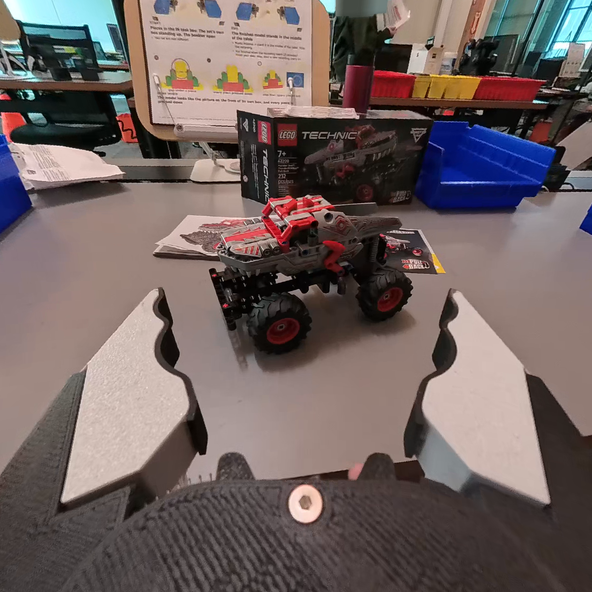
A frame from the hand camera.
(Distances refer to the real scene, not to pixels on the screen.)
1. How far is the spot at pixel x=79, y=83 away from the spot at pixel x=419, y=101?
1.77 m
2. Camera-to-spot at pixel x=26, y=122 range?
2.06 m
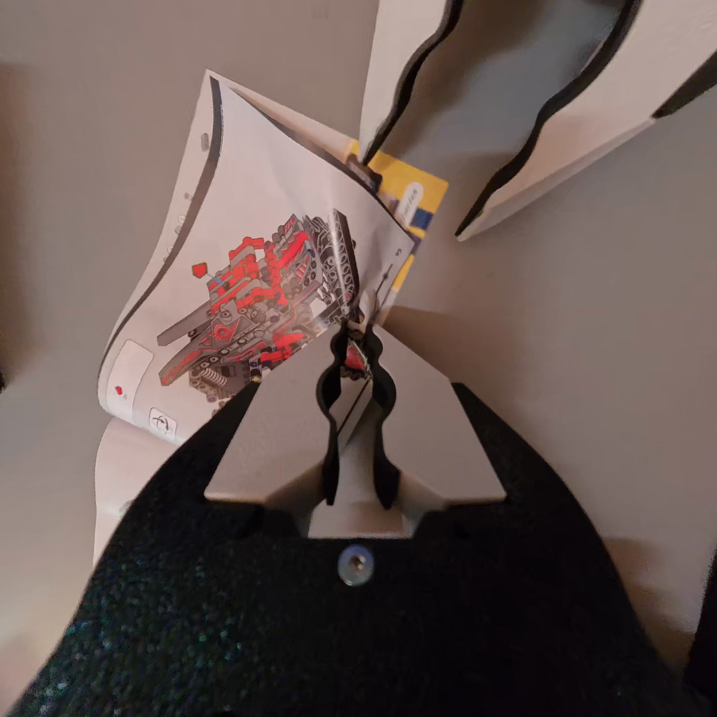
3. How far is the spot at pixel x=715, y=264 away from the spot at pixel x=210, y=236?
0.25 m
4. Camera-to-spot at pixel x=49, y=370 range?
0.18 m
